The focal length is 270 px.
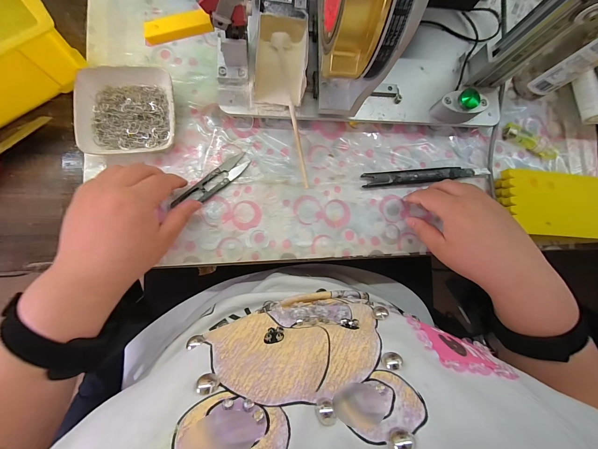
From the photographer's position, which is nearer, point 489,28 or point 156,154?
point 156,154

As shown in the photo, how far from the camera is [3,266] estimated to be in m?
0.276

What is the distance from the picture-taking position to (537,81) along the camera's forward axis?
0.344m

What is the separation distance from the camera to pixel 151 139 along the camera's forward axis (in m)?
0.296

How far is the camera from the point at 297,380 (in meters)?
0.168

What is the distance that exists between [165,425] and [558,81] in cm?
51.6

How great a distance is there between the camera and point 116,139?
29.0 cm

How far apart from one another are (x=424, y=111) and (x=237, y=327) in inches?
12.65

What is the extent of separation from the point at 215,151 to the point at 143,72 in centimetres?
11.3

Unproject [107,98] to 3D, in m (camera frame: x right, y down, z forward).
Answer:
(-0.211, -0.138, 0.296)

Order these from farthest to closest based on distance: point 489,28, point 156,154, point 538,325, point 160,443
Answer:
1. point 489,28
2. point 156,154
3. point 538,325
4. point 160,443

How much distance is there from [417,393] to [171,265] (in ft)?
0.824

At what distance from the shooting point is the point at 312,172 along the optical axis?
1.075 ft

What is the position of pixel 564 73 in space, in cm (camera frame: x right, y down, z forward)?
(31.6, -17.9, 32.0)

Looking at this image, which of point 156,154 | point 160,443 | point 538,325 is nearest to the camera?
point 160,443

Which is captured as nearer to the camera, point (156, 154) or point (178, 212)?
point (178, 212)

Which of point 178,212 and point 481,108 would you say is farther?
point 481,108

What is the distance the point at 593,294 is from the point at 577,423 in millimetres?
839

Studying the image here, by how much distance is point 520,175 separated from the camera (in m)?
0.326

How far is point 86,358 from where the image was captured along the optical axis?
238mm

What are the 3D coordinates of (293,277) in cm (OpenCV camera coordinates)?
(-0.7, 6.5, 32.9)

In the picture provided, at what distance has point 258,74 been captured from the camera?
301mm

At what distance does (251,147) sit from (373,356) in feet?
0.825
